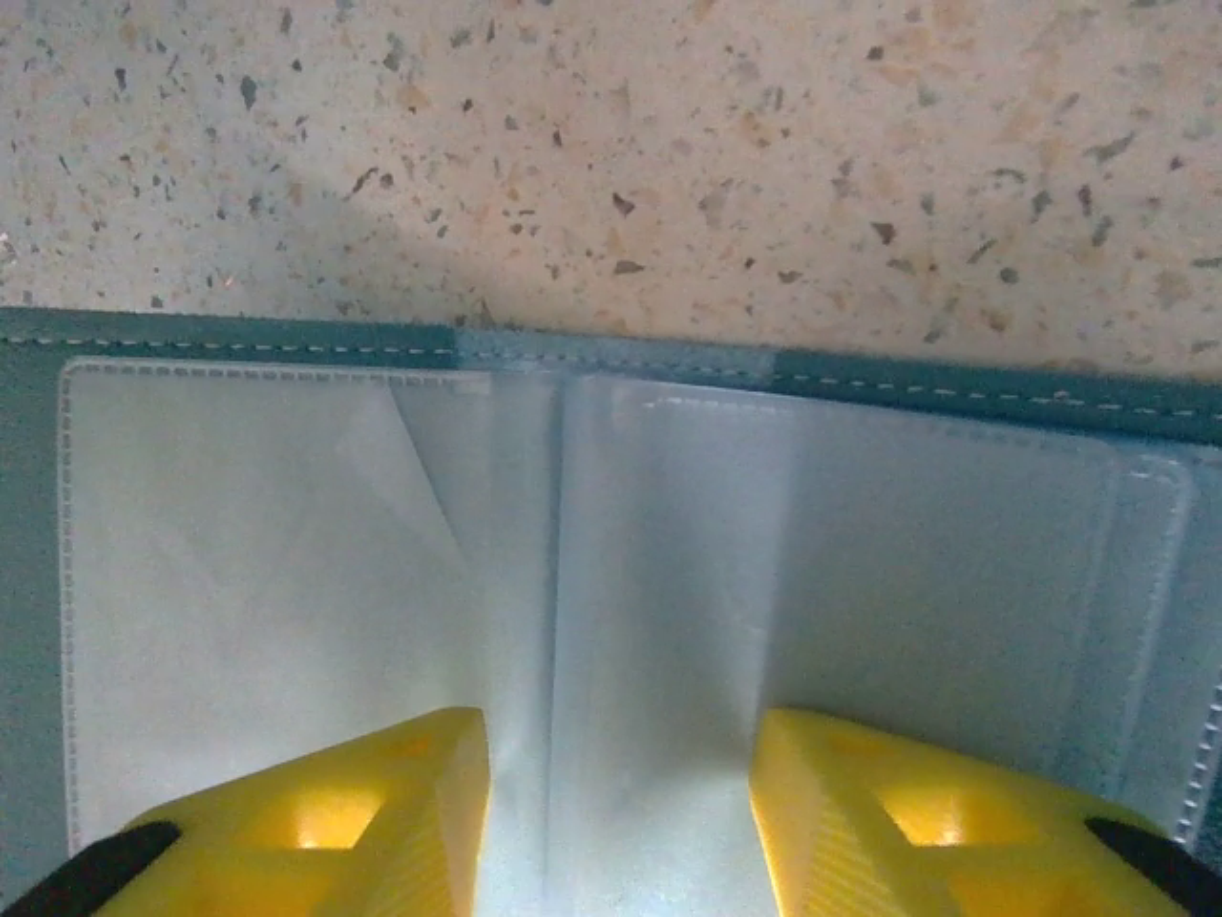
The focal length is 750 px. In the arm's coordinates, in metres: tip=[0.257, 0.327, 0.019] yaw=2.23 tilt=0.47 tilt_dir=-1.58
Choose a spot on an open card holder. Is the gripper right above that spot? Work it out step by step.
Open card holder: pixel (862, 574)
Going straight down, the gripper lands at: (633, 732)
Error right in the picture ~ 0.027 m
Error up in the picture ~ 0.023 m
Picture right, in the arm's axes = (cos(yaw), sin(yaw)) = (cos(2.23), sin(2.23)) = (-0.612, 0.790)
Picture up, in the arm's axes = (-sin(yaw), cos(yaw)) = (-0.790, -0.612)
Move = error right * picture right + error up * picture up = 0.027 * (-0.612, 0.790) + 0.023 * (-0.790, -0.612) = (-0.035, 0.007) m
New position = tip + move = (0.257, 0.327) + (-0.035, 0.007) = (0.222, 0.334) m
Distance to move = sqrt((-0.035)**2 + 0.007**2) = 0.036 m
Lined up (within 0.02 m)? 0.036 >= 0.02, so no
